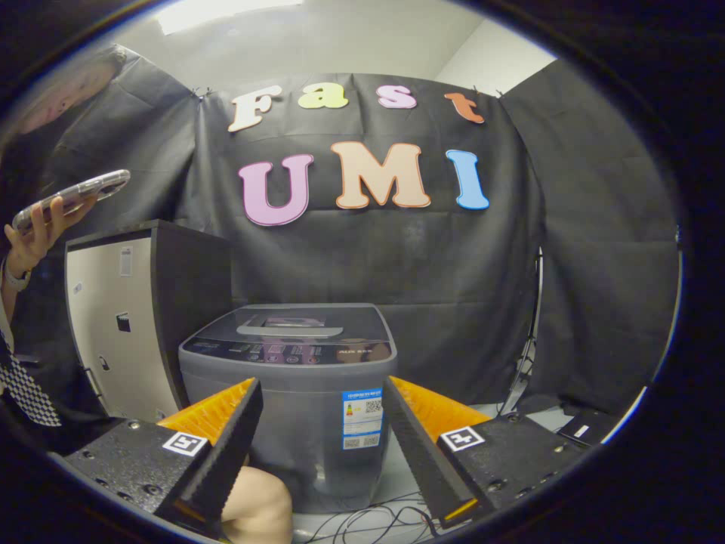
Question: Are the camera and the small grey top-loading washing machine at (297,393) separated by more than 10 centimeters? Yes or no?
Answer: yes

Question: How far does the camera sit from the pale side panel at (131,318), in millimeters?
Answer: 297 millimeters

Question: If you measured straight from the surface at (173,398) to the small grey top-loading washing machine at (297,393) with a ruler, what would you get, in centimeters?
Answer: 27.9 centimeters

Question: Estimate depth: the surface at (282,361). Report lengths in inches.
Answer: 12.3 inches

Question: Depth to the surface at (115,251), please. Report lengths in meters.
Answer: 0.288 meters

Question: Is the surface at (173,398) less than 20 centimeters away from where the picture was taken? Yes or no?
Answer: no

